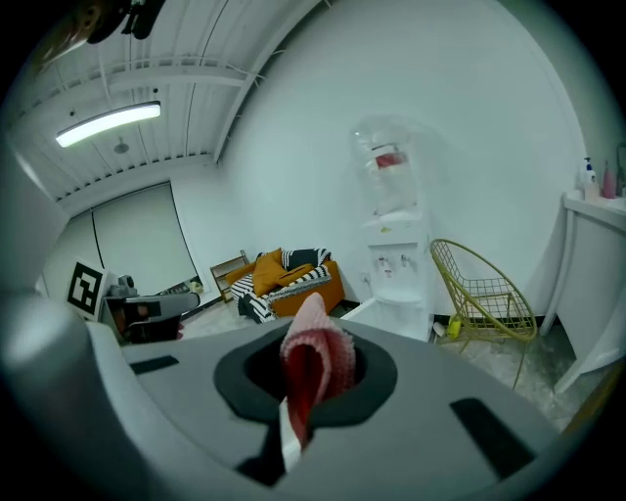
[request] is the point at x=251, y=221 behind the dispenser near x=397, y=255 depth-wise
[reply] Yes.
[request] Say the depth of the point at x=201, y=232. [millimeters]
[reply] About 2388 mm.
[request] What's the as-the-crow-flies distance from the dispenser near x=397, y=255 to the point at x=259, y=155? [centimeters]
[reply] About 183.3 cm.
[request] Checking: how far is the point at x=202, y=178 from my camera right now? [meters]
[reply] About 2.415 m.
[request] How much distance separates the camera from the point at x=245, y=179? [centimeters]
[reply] About 199.5 cm.
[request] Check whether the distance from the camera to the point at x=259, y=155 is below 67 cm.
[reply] No.
